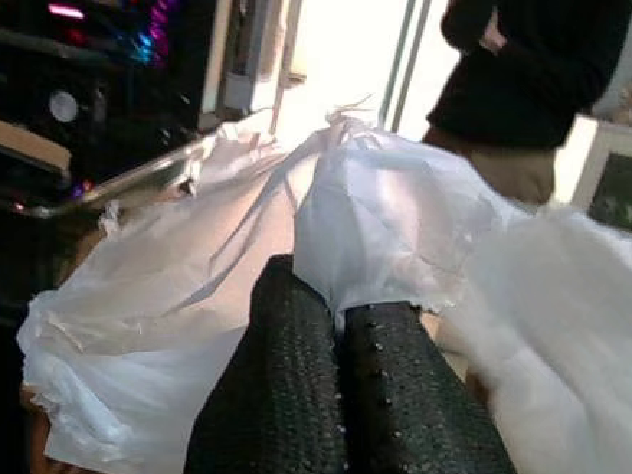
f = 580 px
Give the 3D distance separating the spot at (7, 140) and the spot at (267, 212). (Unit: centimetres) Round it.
My estimate is 78cm.
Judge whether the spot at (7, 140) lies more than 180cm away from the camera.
no
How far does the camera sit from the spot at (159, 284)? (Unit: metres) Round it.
That's 0.13m.
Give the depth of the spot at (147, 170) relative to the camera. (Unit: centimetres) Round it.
Around 92cm.
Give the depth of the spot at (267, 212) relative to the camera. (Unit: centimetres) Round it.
13cm, roughly.
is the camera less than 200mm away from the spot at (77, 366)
yes
